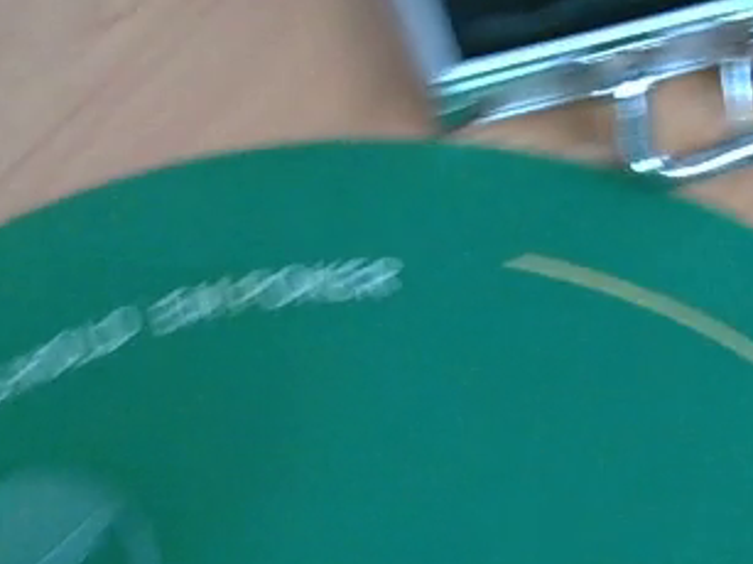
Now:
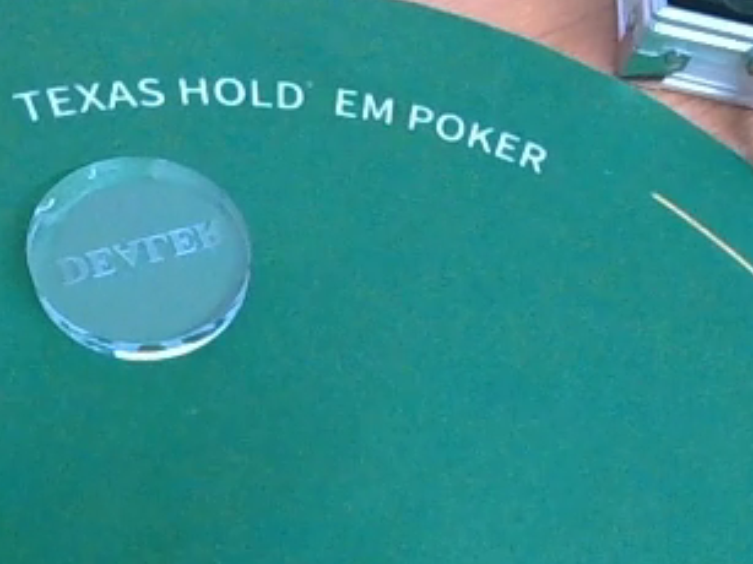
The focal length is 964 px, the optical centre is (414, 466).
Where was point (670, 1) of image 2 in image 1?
[461, 51]
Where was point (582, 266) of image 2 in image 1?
[468, 379]
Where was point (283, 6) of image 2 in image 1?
[75, 228]
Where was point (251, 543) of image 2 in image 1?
out of view
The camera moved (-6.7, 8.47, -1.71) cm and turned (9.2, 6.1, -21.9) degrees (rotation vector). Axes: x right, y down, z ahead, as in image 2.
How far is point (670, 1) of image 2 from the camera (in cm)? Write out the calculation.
Match in image 1: (461, 51)
Lens distortion: small
With the camera's turn undone = (461, 51) rotated by (-9.2, -6.1, 21.9) degrees = (475, 248)
Parallax in y = 248 - 1 = 247 px
Pixels from centre = 248 - 466 = -218 px
Depth = (focal length × move down - pixels from centre × move ahead) / parallax = (964 × 8.47 - (-218) × (-1.71)) / 247 = (8165.08 - 372.78) / 247 = 7792.3 / 247 = 31.5 cm
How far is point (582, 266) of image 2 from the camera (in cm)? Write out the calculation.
Match in image 1: (468, 379)
Lens distortion: small
With the camera's turn undone = (468, 379) rotated by (-9.2, -6.1, 21.9) degrees = (367, 538)
Parallax in y = 538 - 266 = 272 px
Pixels from centre = 538 - 466 = 72 px
Depth = (focal length × move down - pixels from centre × move ahead) / parallax = (964 × 8.47 - 72 × (-1.71)) / 272 = (8165.08 - (-123.12)) / 272 = 8288.2 / 272 = 30.5 cm
